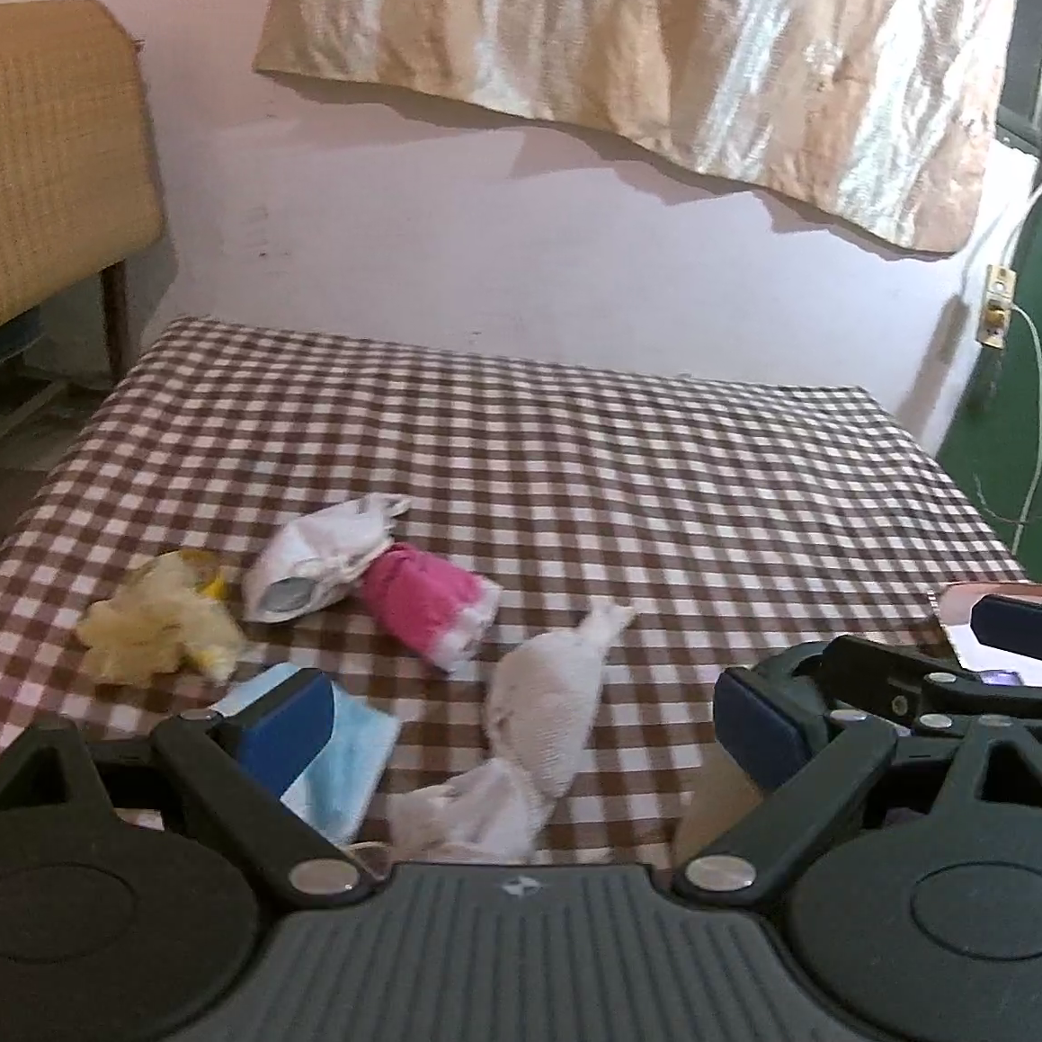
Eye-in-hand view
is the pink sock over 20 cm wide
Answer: No
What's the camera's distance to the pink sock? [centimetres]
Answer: 36.3
